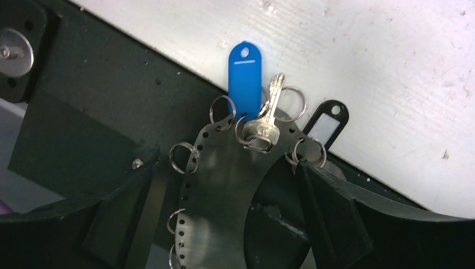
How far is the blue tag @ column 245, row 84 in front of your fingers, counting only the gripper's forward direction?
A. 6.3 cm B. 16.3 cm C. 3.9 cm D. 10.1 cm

C

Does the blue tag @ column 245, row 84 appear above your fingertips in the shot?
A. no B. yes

B

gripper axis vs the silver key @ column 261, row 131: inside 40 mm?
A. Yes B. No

A

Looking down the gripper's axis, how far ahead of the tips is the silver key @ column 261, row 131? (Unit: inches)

0.6 in

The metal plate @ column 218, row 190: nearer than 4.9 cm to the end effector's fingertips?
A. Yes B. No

A

